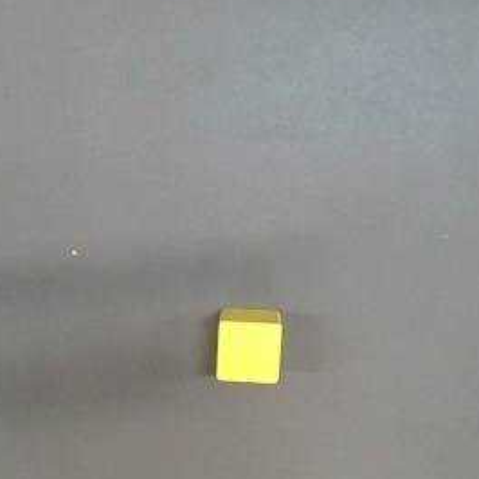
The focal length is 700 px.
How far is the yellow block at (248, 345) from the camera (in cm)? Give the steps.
Real size ≈ 4.8 cm
Endpoints: (219, 344), (280, 347)
Apparent size = √((280 - 219)² + (347 - 344)²) = 61 px
Distance = focal length × real size / apparent size = 700 × 4.8 / 61 = 55.1 cm
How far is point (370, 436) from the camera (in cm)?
60.8
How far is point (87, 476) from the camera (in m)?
0.625
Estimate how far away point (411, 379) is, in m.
0.598
